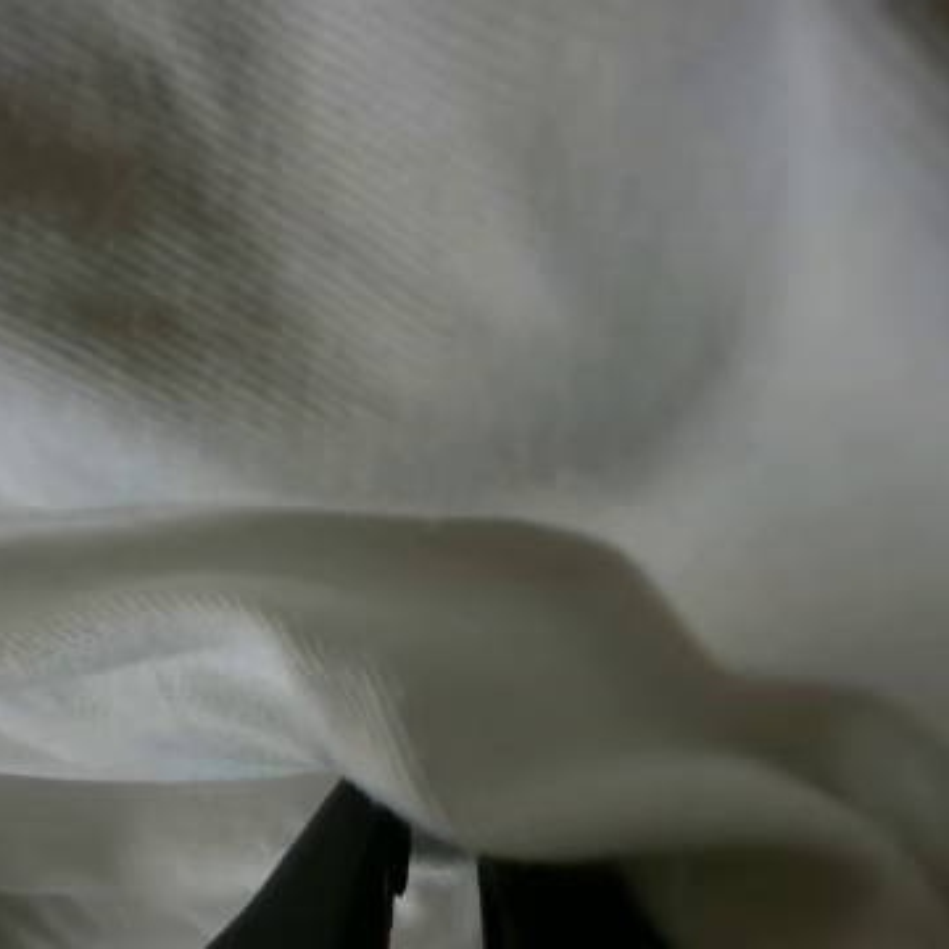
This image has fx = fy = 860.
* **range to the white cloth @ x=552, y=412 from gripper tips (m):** 0.045
